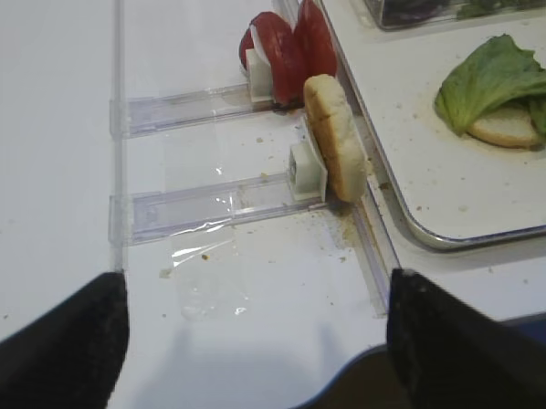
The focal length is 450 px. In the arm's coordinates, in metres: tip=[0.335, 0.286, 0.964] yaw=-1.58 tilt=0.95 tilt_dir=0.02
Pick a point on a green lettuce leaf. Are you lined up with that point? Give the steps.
Green lettuce leaf: pixel (500, 72)
Going straight down, the gripper lands at: (264, 401)
Offset right in the picture ≈ 0.183 m
Offset up in the picture ≈ 0.224 m
Picture right, in the arm's axes = (cos(yaw), sin(yaw)) = (cos(-1.58), sin(-1.58)) = (-0.009, -1.000)
Picture up, in the arm's axes = (-sin(yaw), cos(yaw)) = (1.000, -0.009)
Move = offset right × picture right + offset up × picture up = 0.183 × (-0.009, -1.000) + 0.224 × (1.000, -0.009) = (0.222, -0.185) m
Goal = tip + move = (0.335, 0.286) + (0.222, -0.185) = (0.557, 0.101) m
Distance to move = √(0.222² + (-0.185)²) = 0.289 m
Lined up (within 0.02 m)? 0.289 ≥ 0.02, so no
